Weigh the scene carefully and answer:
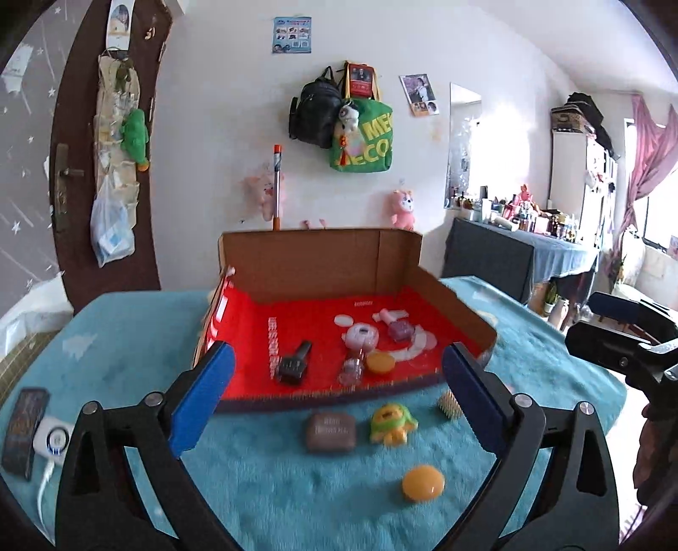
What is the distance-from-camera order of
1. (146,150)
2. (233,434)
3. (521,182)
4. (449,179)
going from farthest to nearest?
1. (521,182)
2. (449,179)
3. (146,150)
4. (233,434)

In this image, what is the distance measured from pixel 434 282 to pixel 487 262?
3.617ft

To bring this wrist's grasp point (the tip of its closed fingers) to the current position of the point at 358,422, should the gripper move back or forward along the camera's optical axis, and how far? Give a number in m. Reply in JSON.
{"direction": "forward", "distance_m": 0.111}

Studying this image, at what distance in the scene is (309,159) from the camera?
4.107 ft

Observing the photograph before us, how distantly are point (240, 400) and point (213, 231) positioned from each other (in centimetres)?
123.1

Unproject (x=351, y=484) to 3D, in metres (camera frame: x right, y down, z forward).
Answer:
(0.013, 0.185, 0.170)

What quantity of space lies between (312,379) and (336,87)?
1198mm

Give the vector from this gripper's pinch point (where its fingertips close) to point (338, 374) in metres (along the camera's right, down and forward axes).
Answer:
(0.003, 0.093, 0.174)

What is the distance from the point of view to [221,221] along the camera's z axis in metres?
1.253

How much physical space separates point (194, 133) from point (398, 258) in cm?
120.9

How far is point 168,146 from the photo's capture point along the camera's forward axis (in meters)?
1.031

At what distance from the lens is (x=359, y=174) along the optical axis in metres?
1.344

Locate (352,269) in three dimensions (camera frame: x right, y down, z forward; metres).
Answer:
(0.029, -0.002, 0.485)

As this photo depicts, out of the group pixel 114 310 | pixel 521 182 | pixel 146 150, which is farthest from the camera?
pixel 521 182

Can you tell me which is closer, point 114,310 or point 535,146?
point 114,310

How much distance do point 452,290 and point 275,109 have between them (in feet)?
4.018

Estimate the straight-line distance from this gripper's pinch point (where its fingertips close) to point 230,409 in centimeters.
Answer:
17.5

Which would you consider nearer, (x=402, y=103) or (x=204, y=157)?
(x=204, y=157)

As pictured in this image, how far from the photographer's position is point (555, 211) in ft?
5.072

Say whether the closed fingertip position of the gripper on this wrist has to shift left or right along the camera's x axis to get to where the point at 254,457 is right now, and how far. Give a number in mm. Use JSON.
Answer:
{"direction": "left", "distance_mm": 76}

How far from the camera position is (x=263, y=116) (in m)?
1.114

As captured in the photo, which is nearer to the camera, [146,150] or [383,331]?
[383,331]

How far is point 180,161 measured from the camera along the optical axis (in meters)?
1.081

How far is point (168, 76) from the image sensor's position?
873 millimetres

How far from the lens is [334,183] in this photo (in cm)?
132.7

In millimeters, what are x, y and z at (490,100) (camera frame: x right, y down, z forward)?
(1126, -1241, 1359)

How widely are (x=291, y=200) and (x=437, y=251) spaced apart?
988 millimetres
